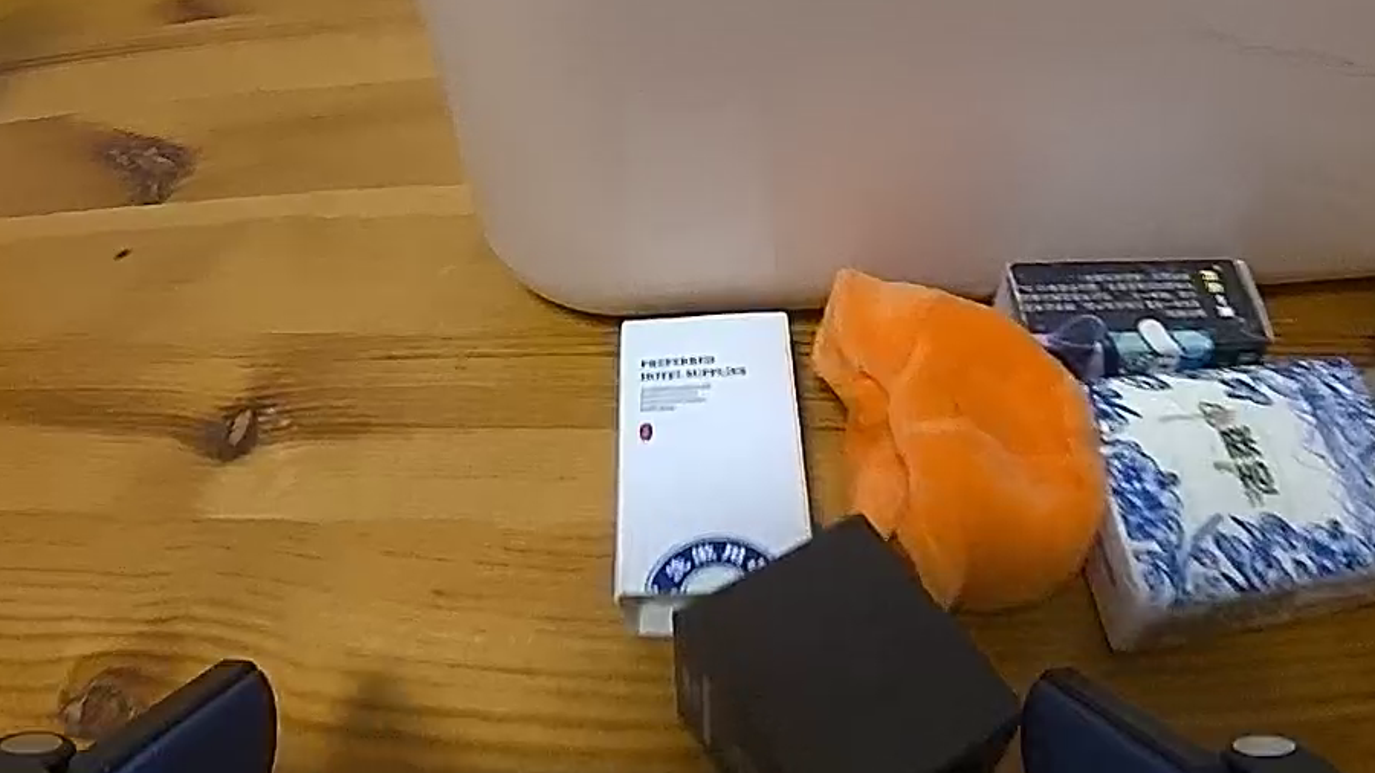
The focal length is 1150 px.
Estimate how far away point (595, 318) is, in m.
0.237
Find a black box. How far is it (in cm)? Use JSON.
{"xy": [836, 706], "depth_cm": 14.6}
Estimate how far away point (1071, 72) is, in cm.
17.5
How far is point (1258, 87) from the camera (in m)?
0.177
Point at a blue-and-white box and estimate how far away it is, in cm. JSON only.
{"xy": [1255, 500], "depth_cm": 17.3}
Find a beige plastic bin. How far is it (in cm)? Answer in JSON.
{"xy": [957, 16], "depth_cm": 16.6}
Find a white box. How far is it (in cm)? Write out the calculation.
Pixel: (708, 459)
Edge pixels: (616, 473), (805, 473)
Size in the image = 805 - 616 = 189 px
True size ~ 3.2 cm
Distance from the camera = focal length * true size / size in the image = 1150 * 3.2 / 189 = 19.5 cm
